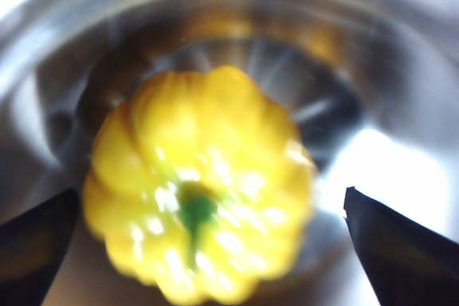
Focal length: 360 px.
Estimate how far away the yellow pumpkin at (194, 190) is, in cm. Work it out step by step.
Real size ≈ 7.7 cm
Edges: (106, 247), (295, 126)
Size in pixels = √((295 - 106)² + (247 - 126)²) = 224 px
Depth = focal length × real size / size in pixels = 360 × 7.7 / 224 = 12.4 cm
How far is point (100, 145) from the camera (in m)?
0.12
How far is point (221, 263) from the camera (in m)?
0.12
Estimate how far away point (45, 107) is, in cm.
16.5
